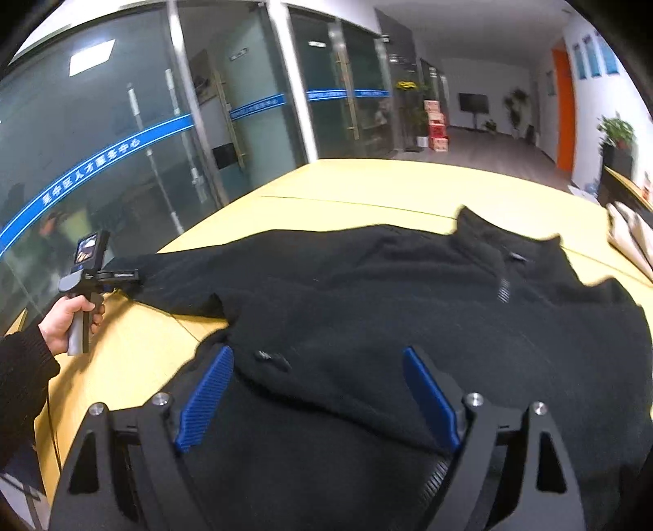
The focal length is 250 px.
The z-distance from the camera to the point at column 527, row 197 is 33 cm.
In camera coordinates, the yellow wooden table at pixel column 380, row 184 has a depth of 45 cm.
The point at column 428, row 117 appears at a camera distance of 380 cm.
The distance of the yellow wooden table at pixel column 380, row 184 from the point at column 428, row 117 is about 488 cm.
